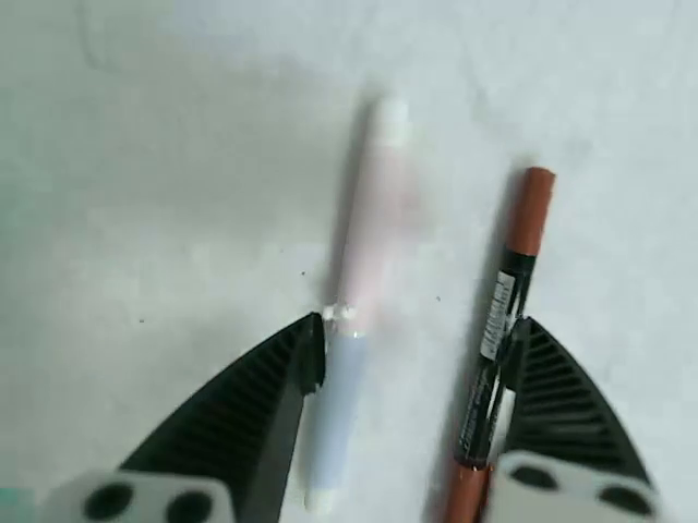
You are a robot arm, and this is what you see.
What's the 3D distance pixel (658, 198) to pixel (96, 392) in millimeters? Tell me briefly.
Answer:
I get 197mm.
Okay, pixel (546, 423) versus pixel (269, 29): which one's closer to the camera? Tell me briefly.
Answer:
Going with pixel (546, 423).
Where along the depth axis is pixel (322, 483), counting from the camera in millimeters? Tell me briefly.
Answer:
Roughly 180mm.
Distance of pixel (550, 469) relative to pixel (269, 29) in millimeters? Tell me briefly.
Answer:
Roughly 131mm in a straight line.
I wonder if pixel (550, 469) is further away from the camera than pixel (96, 392).
Answer:
no
What's the camera's distance to pixel (558, 107) in millimeters? Tell me briefly.
Answer:
150mm or so.
